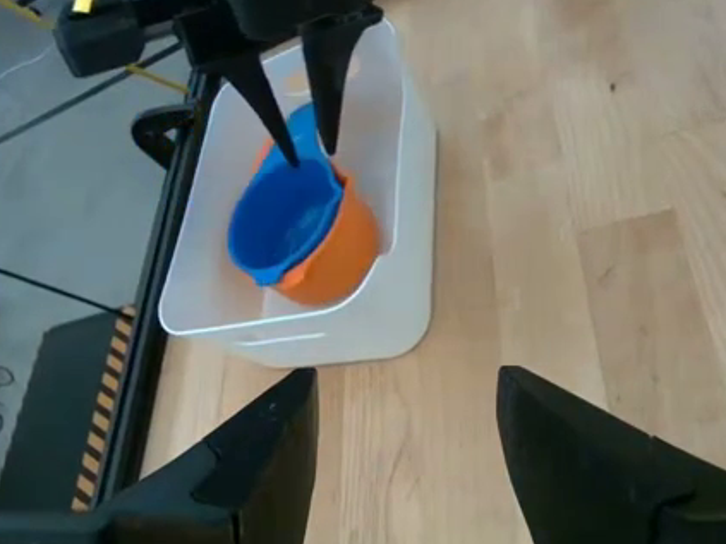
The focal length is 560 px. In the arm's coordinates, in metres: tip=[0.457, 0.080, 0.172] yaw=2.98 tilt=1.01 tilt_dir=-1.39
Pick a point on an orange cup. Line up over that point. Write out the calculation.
Orange cup: at (345, 258)
Spot straight below the gripper: (580, 530)
Offset right in the image ≈ -0.091 m
Offset up in the image ≈ 0.146 m
Image right, in the arm's axes = (cos(yaw), sin(yaw)) = (cos(2.98), sin(2.98)) = (-0.987, 0.161)
Image up, in the arm's axes = (-sin(yaw), cos(yaw)) = (-0.161, -0.987)
Move = offset right × image right + offset up × image up = -0.091 × (-0.987, 0.161) + 0.146 × (-0.161, -0.987) = (0.066, -0.159) m
Goal = tip + move = (0.457, 0.080) + (0.066, -0.159) = (0.523, -0.079) m
Distance to move = √(0.066² + (-0.159)²) = 0.172 m
Lined up to begin with (within 0.02 m)? 0.172 ≥ 0.02, so no
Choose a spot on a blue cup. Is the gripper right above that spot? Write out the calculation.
Blue cup: at (277, 223)
Spot straight below the gripper: (580, 530)
Offset right in the image ≈ -0.139 m
Offset up in the image ≈ 0.187 m
Image right, in the arm's axes = (cos(yaw), sin(yaw)) = (cos(2.98), sin(2.98)) = (-0.987, 0.161)
Image up, in the arm's axes = (-sin(yaw), cos(yaw)) = (-0.161, -0.987)
Move = offset right × image right + offset up × image up = -0.139 × (-0.987, 0.161) + 0.187 × (-0.161, -0.987) = (0.107, -0.207) m
Goal = tip + move = (0.457, 0.080) + (0.107, -0.207) = (0.564, -0.127) m
Distance to move = √(0.107² + (-0.207)²) = 0.233 m
Lined up (within 0.02 m)? 0.233 ≥ 0.02, so no
